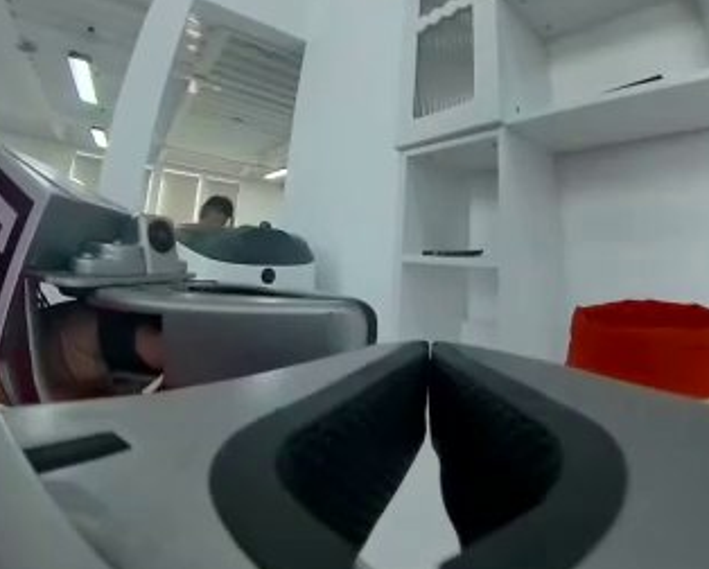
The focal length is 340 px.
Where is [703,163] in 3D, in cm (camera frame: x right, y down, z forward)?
(61.9, -16.7, 38.7)

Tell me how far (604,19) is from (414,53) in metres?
0.46

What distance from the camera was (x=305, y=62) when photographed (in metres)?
1.84

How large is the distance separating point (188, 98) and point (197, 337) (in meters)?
3.80

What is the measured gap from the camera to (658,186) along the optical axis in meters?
0.47

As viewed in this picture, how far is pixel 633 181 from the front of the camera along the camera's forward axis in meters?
0.50

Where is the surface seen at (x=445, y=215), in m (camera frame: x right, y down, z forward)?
(0.220, -0.161, 0.803)

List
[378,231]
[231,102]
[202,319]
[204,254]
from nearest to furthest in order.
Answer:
[202,319], [204,254], [378,231], [231,102]

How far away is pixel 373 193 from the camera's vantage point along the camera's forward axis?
1259 mm

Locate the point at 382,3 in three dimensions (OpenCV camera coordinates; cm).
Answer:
(6.9, -124.8, 119.7)

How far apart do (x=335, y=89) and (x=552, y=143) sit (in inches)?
50.40

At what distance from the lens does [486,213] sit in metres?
0.80

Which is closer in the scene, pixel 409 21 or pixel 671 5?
pixel 671 5

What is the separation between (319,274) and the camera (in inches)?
62.45

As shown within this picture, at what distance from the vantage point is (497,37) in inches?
18.66

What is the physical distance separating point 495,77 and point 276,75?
259.0cm

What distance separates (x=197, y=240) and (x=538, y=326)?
1.02 metres

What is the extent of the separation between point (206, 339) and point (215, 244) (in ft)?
3.58

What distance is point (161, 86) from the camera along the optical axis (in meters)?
1.50

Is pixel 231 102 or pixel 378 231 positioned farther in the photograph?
pixel 231 102

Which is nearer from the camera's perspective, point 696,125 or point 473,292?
point 696,125

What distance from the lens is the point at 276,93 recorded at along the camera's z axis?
9.305 ft

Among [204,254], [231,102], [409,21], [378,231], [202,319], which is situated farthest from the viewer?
[231,102]
